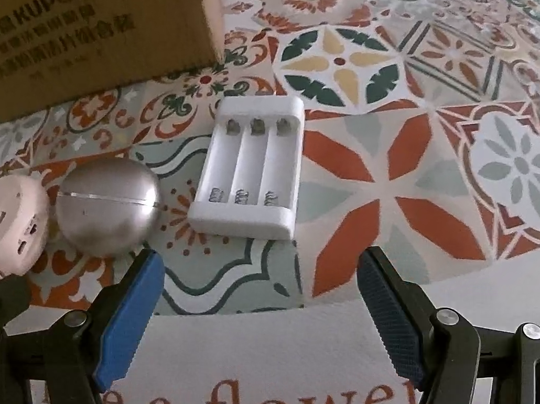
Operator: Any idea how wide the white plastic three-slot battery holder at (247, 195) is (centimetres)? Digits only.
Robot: 4.7
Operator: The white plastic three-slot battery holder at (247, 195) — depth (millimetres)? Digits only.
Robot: 147
